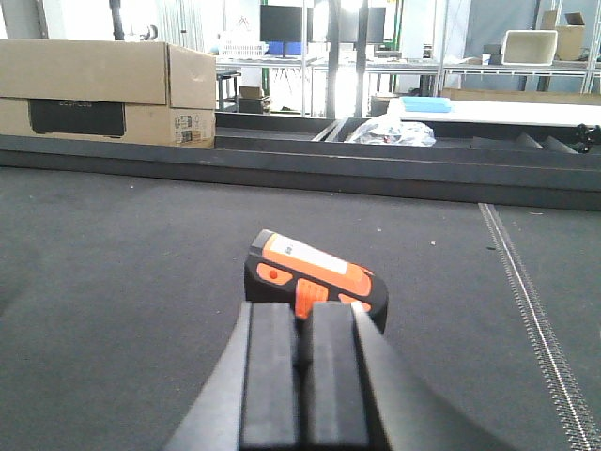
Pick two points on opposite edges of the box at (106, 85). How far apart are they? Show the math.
Real size: about 22.3 cm
Edges: (104, 140), (109, 41)
Size in the image = sqrt((109 - 104)^2 + (140 - 41)^2) = 99 px
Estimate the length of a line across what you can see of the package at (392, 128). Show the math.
Real size: about 27.4 cm
Edges: (357, 127), (433, 131)
Size in the image = sqrt((433 - 357)^2 + (131 - 127)^2) = 76 px
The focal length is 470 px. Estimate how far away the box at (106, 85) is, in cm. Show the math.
Depth = focal length * real size / size in the image = 470 * 22.3 / 99 = 105.9 cm
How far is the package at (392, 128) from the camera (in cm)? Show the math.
Depth = focal length * real size / size in the image = 470 * 27.4 / 76 = 169.4 cm
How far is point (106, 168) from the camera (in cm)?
109.9
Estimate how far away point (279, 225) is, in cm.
82.7
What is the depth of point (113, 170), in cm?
109.7
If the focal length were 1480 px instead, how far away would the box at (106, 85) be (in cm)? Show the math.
Depth = focal length * real size / size in the image = 1480 * 22.3 / 99 = 333.4 cm
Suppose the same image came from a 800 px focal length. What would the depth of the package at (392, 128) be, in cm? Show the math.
Depth = focal length * real size / size in the image = 800 * 27.4 / 76 = 288.4 cm
